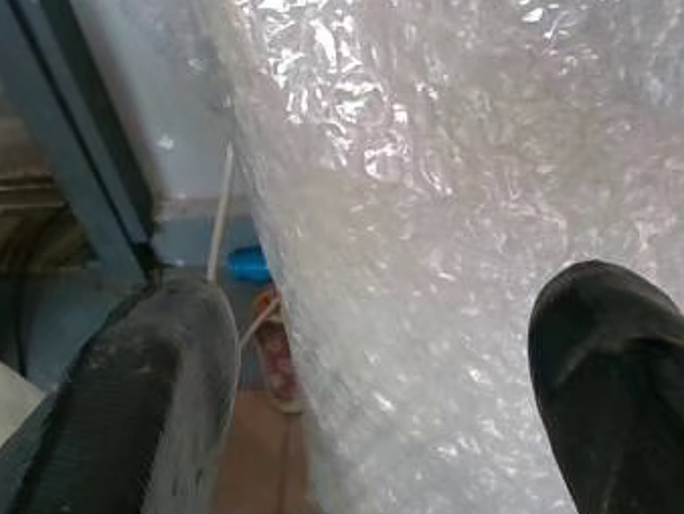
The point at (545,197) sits 15.4 cm from the camera.
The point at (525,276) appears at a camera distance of 16.6 cm.
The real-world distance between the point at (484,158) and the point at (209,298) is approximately 6.5 cm.
